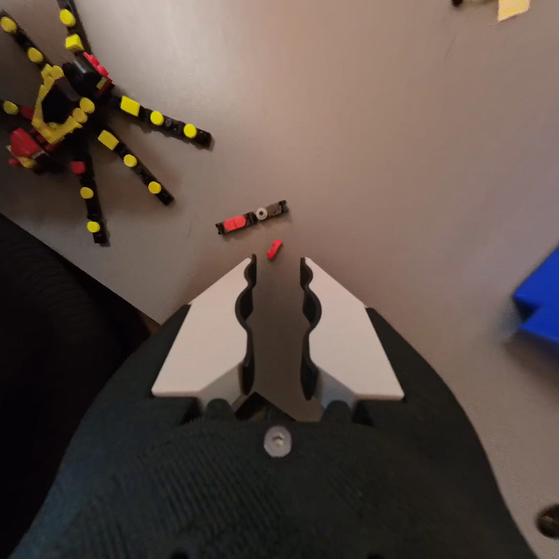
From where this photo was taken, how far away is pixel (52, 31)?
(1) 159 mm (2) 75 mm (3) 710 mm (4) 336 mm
1
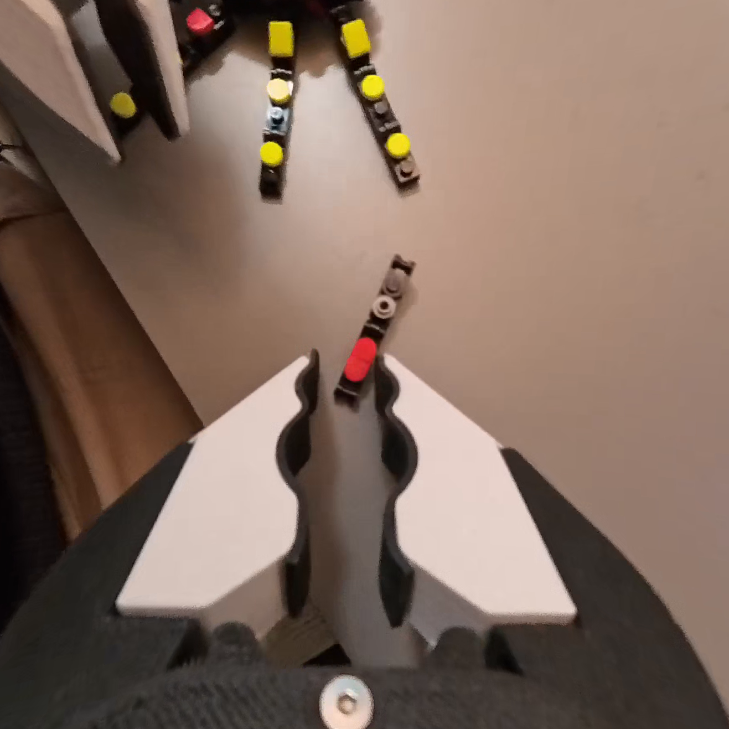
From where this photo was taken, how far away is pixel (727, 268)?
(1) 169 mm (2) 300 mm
1
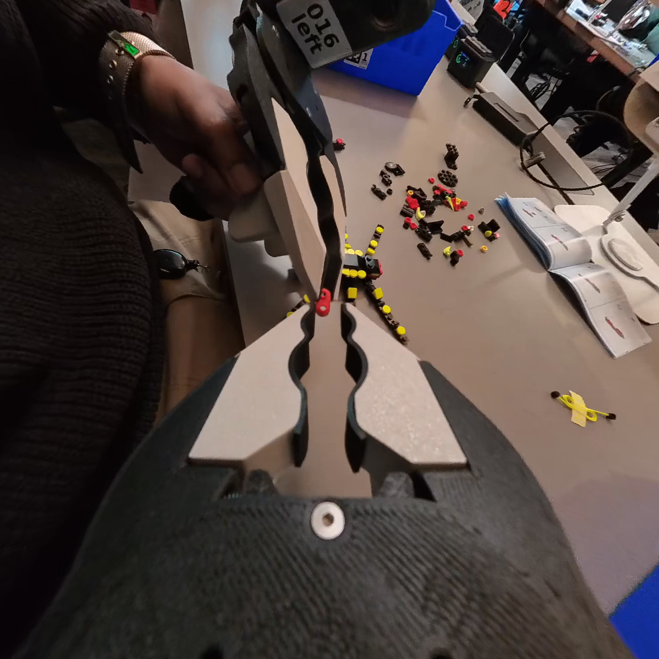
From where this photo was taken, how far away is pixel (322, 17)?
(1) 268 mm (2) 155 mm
2
